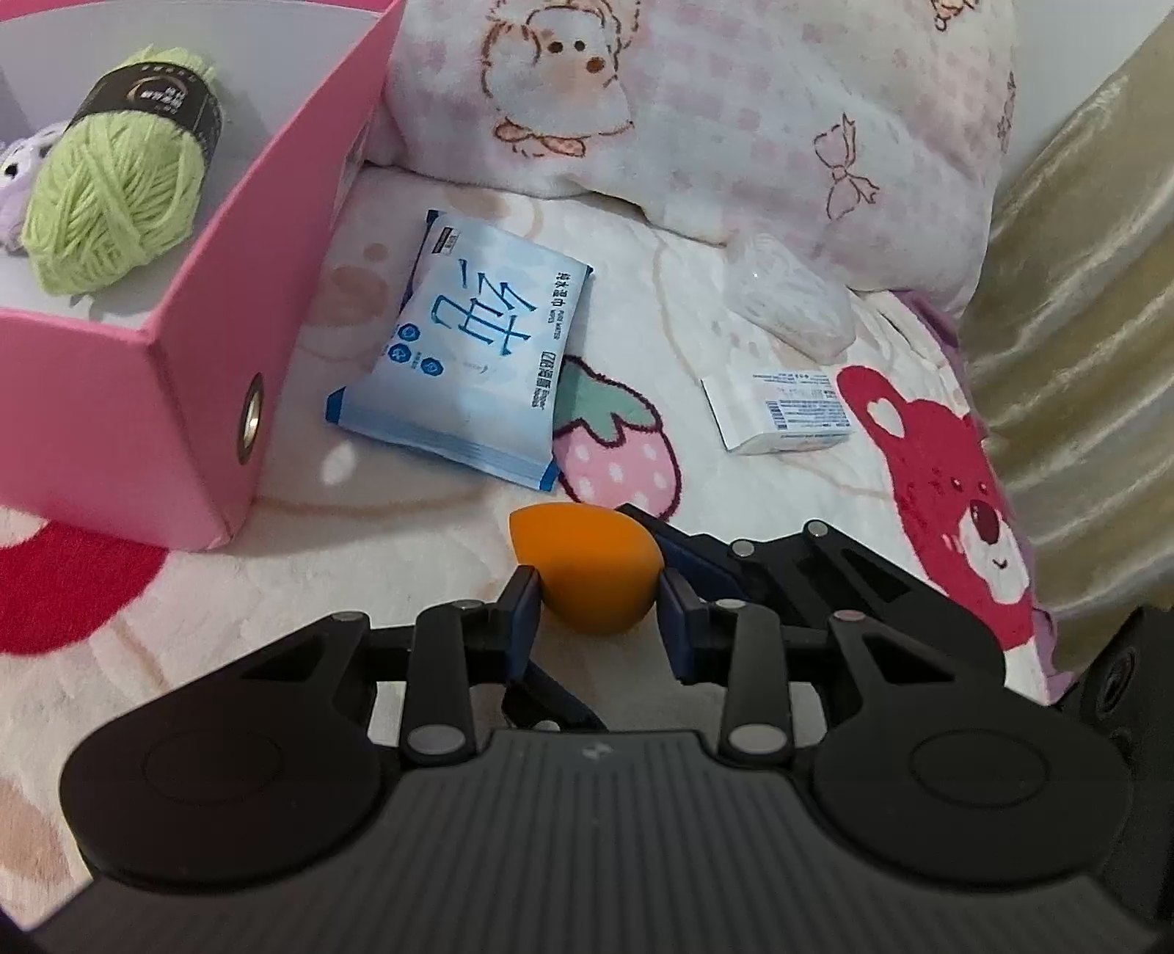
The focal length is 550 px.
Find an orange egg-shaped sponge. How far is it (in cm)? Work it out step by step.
Pixel: (596, 561)
Endpoints: (572, 628), (592, 506)
Span in the image = √((592 − 572)² + (628 − 506)²) = 124 px
Physical span ≈ 3.6 cm
Depth = focal length × physical span ÷ span in the image = 550 × 3.6 ÷ 124 = 16.0 cm
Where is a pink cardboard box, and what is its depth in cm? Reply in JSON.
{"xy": [136, 392], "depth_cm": 6.5}
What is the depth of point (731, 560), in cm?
16.4
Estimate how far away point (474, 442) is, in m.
0.185
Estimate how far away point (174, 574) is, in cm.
12.9
